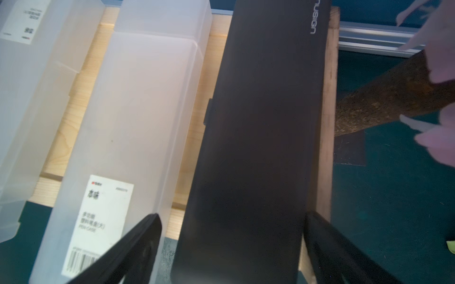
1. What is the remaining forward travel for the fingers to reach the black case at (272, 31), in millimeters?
73 millimeters.
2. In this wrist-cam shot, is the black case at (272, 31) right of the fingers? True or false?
True.
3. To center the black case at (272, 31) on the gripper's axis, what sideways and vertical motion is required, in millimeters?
Right 32 millimeters / up 100 millimeters.
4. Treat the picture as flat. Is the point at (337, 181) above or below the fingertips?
Above.
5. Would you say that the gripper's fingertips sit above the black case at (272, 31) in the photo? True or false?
False.
